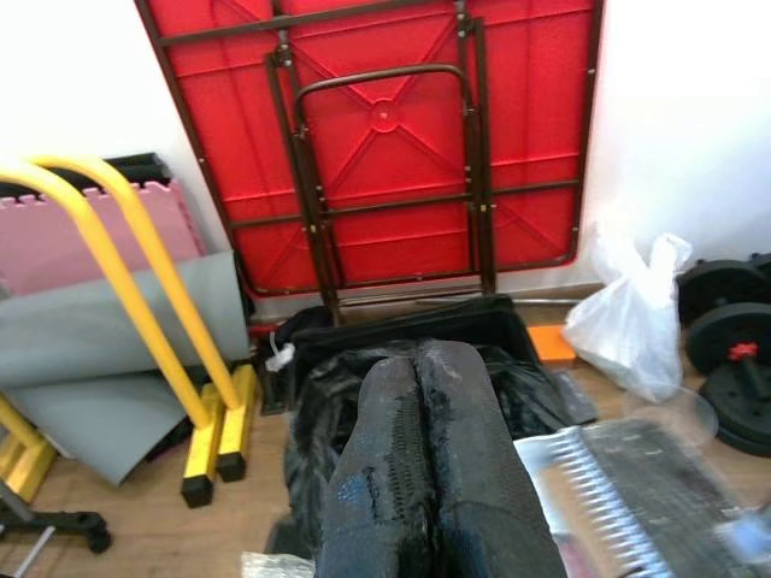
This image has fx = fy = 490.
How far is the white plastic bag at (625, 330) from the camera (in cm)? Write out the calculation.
Real span ≈ 31.8 cm
Endpoints: (619, 384), (634, 250)
Apparent span = √((634 − 619)² + (384 − 250)²) = 135 px
Depth = focal length × real span / apparent span = 490 × 31.8 / 135 = 115.4 cm
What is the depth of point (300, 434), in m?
0.880
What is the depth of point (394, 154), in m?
1.100
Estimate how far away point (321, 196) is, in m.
1.144
